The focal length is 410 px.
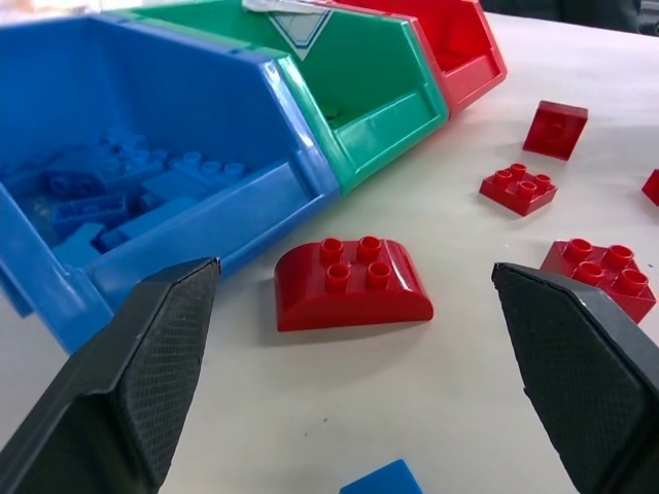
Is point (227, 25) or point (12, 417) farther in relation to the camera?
point (227, 25)

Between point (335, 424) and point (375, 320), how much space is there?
0.046m

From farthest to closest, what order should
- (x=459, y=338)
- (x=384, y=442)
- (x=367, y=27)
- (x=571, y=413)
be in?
(x=367, y=27)
(x=459, y=338)
(x=384, y=442)
(x=571, y=413)

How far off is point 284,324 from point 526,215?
0.517 feet

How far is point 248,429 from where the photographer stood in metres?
0.128

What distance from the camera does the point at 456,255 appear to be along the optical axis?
0.660ft

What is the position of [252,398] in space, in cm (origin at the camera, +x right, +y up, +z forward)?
(-2.6, -5.1, 13.6)

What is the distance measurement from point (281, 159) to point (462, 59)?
258 millimetres

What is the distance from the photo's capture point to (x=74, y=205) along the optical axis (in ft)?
0.628

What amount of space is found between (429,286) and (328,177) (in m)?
0.067

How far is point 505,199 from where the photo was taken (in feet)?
0.776

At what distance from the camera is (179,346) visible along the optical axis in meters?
0.076

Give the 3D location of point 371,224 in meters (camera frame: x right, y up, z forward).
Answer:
(0.023, 0.012, 0.219)

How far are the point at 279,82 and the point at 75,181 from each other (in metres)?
0.127

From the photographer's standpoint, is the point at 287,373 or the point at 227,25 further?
the point at 227,25

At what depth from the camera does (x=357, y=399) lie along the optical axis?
0.138 m

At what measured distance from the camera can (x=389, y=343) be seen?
15.8 cm

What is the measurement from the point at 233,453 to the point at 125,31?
0.718ft

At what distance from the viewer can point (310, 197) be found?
173mm

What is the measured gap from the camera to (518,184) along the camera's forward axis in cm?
23.2

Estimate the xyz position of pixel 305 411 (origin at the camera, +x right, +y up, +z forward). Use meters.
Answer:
(-0.008, -0.055, 0.134)

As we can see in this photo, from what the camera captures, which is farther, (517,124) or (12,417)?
(517,124)

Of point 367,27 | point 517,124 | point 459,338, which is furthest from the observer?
point 517,124
